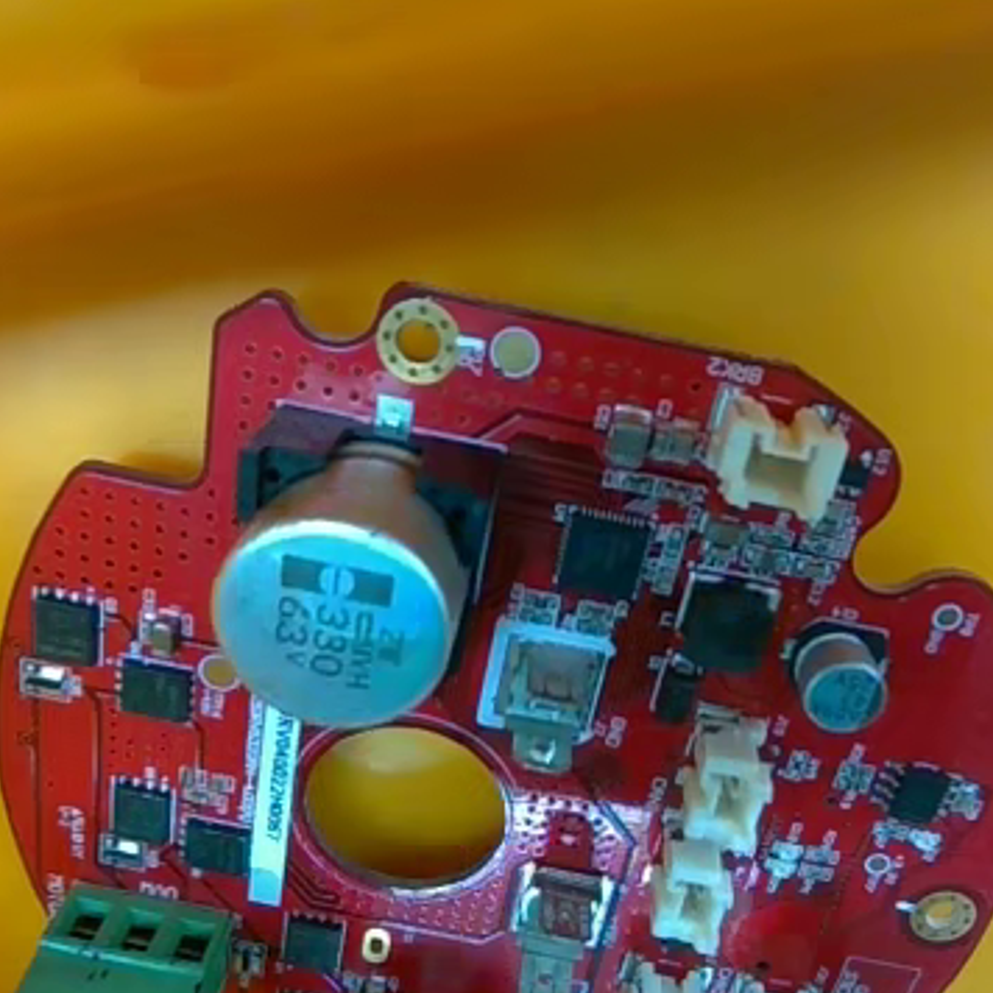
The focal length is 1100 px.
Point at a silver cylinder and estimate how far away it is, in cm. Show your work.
Position in the image: (347, 595)
Edge pixels: (242, 673), (445, 531)
Span in the image = √((445 - 242)² + (673 - 531)²) = 248 px
Actual span ≈ 1.8 cm
Depth = focal length × actual span / span in the image = 1100 × 1.8 / 248 = 8.0 cm
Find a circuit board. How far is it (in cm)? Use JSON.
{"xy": [676, 681], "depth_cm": 9.3}
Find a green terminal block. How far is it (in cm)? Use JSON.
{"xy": [124, 986], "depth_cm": 9.9}
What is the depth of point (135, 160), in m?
0.084
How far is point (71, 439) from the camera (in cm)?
9.2
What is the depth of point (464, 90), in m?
0.084
